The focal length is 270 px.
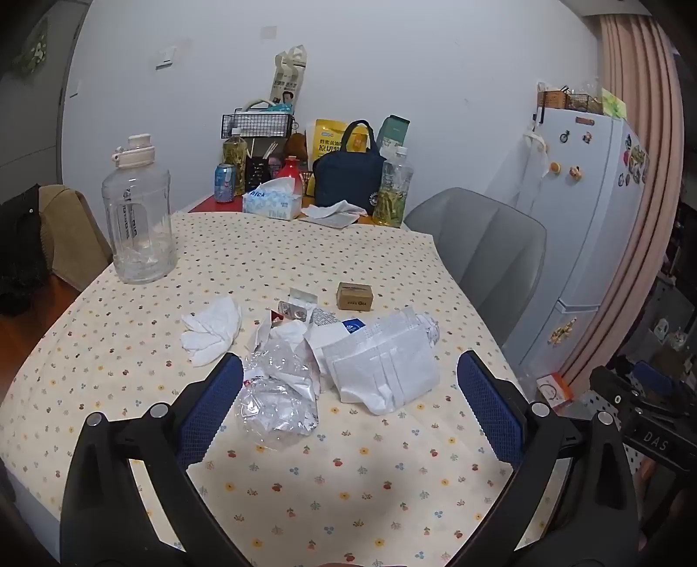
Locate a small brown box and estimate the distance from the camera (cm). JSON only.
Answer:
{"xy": [354, 295], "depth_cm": 36.7}

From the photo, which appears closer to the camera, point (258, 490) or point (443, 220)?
point (258, 490)

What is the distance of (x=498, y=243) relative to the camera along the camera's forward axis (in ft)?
2.261

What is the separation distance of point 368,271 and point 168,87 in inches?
47.06

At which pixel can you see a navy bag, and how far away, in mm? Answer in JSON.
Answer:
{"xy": [348, 175], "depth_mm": 744}

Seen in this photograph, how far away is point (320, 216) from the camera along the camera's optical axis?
720 mm

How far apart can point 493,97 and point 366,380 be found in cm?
133.7

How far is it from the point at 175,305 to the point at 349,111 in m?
0.973

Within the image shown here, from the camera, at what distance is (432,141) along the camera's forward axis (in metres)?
1.018

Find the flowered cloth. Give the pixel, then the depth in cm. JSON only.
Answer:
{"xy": [326, 471], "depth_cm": 17.8}

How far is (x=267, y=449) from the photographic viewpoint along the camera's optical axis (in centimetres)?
18.6

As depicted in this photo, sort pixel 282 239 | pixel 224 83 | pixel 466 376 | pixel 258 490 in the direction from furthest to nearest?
pixel 224 83, pixel 282 239, pixel 258 490, pixel 466 376

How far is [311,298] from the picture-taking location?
13.85 inches

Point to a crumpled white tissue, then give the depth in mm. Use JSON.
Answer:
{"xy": [213, 332], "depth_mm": 273}

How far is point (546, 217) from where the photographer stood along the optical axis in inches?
37.80

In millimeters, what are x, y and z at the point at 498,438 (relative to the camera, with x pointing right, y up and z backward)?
(48, -51, -65)

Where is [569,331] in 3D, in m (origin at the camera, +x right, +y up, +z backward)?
(1.077, -0.251, -0.957)

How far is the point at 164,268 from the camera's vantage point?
0.364 meters

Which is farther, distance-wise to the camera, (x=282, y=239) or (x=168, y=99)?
(x=168, y=99)

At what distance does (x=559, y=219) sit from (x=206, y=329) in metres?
1.290

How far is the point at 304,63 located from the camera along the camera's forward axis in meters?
0.783

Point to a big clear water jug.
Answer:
[139,218]

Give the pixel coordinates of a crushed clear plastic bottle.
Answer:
(279,393)
